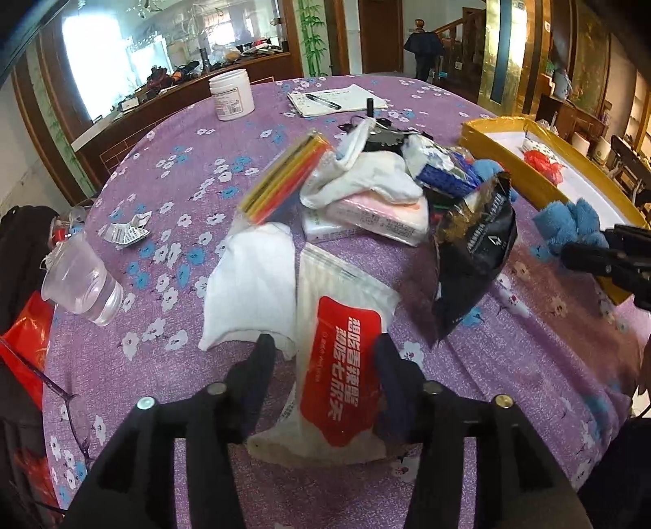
> whats closer to the camera pixel x=313, y=344 or pixel x=488, y=140
1) pixel x=313, y=344 2) pixel x=488, y=140
1
> Estimate depth: pixel x=425, y=75.
1) 2228 mm 2) 3818 mm
1
> How far back from the lens is pixel x=475, y=331?
1) 66 mm 2) 30 mm 3) 14 mm 4) 143 mm
4
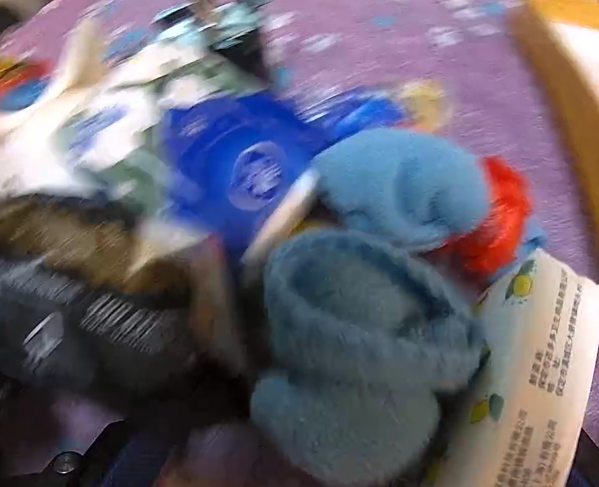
> whats closer to the camera pixel x=563, y=122 or pixel x=131, y=472
1) pixel x=131, y=472 2) pixel x=563, y=122
1
> Estimate depth: pixel x=587, y=25.
1) 287 mm 2) 436 mm 3) 661 mm 4) 189 mm
4
> How far back from the lens is pixel x=15, y=280?
1) 150 mm 2) 41 mm 3) 79 mm
3
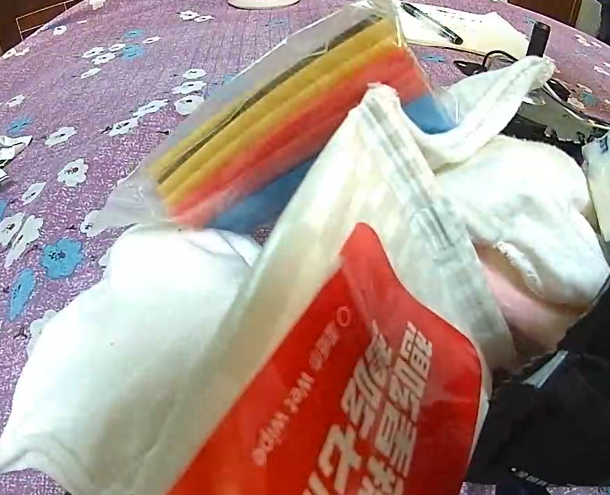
> whats closer to the camera pixel x=378, y=127 or pixel x=575, y=426
1) pixel x=378, y=127 2) pixel x=575, y=426
2
> Estimate depth: pixel x=192, y=259.
1) 257 mm 2) 179 mm 3) 124 mm
3
> How far back from the lens is pixel x=534, y=211?
1) 261 mm 2) 158 mm 3) 95 mm 4) 432 mm
3
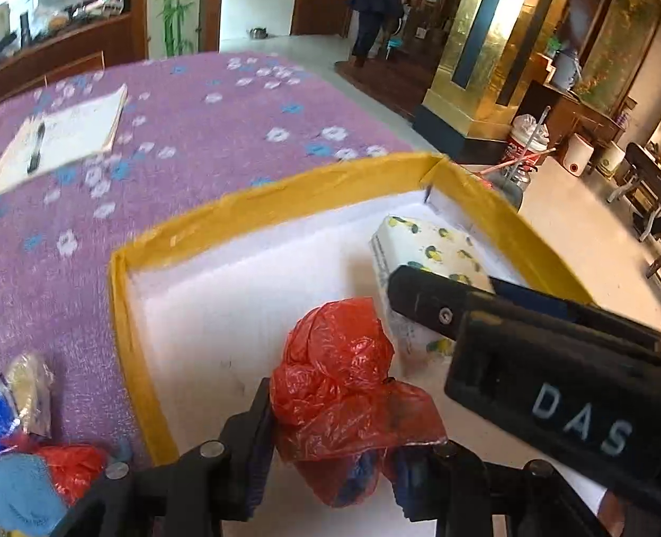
> whats closer to the camera pixel x=454, y=218 or pixel x=584, y=235
1) pixel x=454, y=218 2) pixel x=584, y=235
1
> Estimate depth: pixel x=490, y=64.
1) 142 mm 2) 1442 mm 3) 307 mm 4) 665 mm
2
> How far back from the lens is pixel x=497, y=98?
1) 1630 mm 2) 2964 mm 3) 897 mm 4) 5389 mm
1
